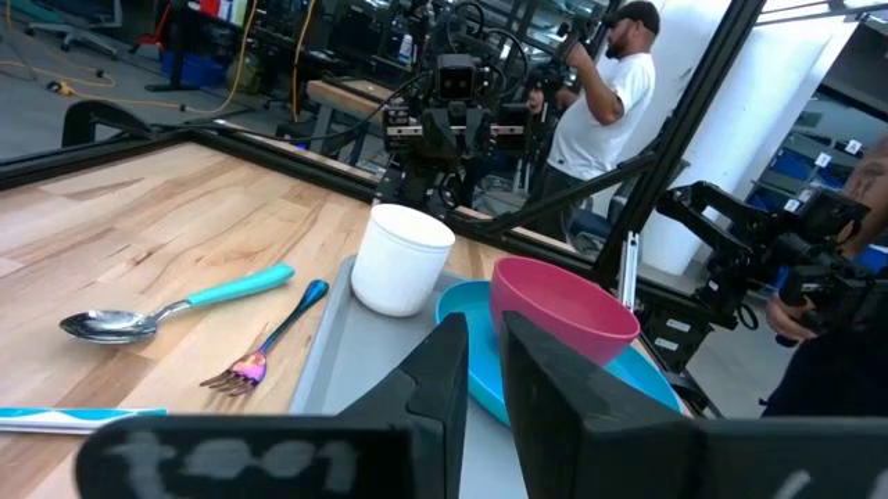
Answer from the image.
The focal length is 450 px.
Q1. need to line the fingers up with the tray at pixel (365,340), which way, left or right?
A1. left

Q2. My hand camera: how far up or down to the tray at pixel (365,340) from my aim, in m? Just the number. Use signs: + is up.
A2. -0.156

Q3. The gripper must shift which way to line up with the teal-handled spoon at pixel (100,326), left or right?
A3. left

Q4. How far does the arm still need to advance before the fingertips are even with the teal-handled spoon at pixel (100,326), in m? Just the number.
A4. 0.155

Q5. Along the approach axis, how far is the tray at pixel (365,340) ahead of the jaws, in m? Just the number.
A5. 0.256

Q6. Report the distance the cup at pixel (408,241) lies ahead of the fingertips along the gripper's heading. Report lengths in m. Just the number.
A6. 0.294

Q7. How far do I shift left or right to line up with the cup at pixel (408,241), in m? Just the number. Use signs: + is left.
A7. 0.047

